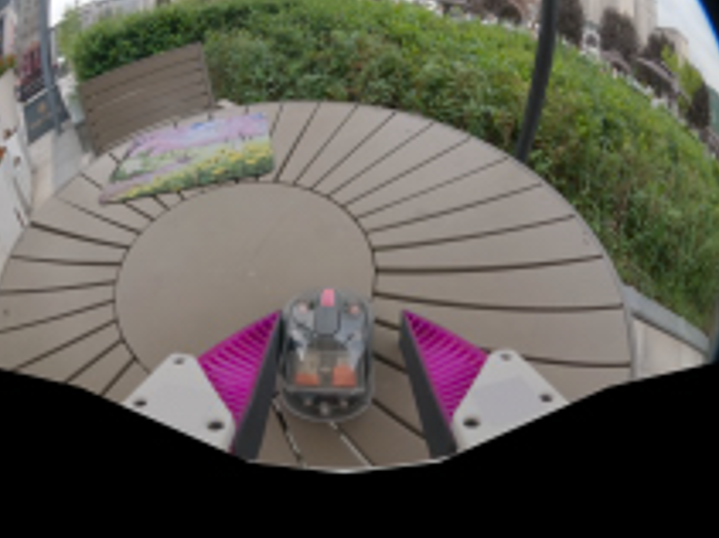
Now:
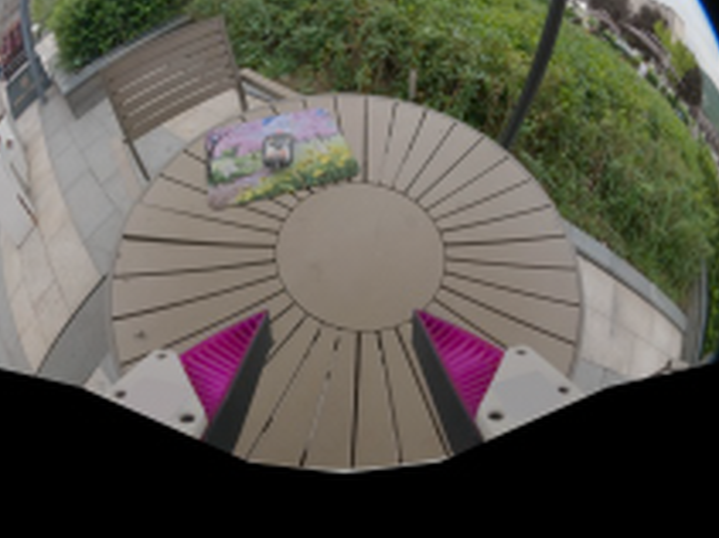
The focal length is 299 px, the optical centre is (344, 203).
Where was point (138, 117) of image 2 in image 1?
[110, 136]
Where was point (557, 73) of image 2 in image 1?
[570, 100]
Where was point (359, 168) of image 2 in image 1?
[274, 167]
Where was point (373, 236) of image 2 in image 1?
[254, 248]
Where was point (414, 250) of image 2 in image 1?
[315, 274]
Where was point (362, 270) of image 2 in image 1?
[217, 295]
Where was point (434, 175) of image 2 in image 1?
[384, 174]
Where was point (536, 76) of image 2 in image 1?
[540, 79]
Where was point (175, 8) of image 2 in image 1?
hidden
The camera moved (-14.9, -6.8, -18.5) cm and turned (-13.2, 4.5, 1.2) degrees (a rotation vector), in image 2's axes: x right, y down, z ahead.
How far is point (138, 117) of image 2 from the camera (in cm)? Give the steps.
In image 1: (110, 136)
Lens distortion: too large to triangulate
Estimated depth ~ 79.3 cm
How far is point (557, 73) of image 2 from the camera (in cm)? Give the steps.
In image 1: (570, 100)
Lens distortion: too large to triangulate
Estimated depth ~ 126.9 cm
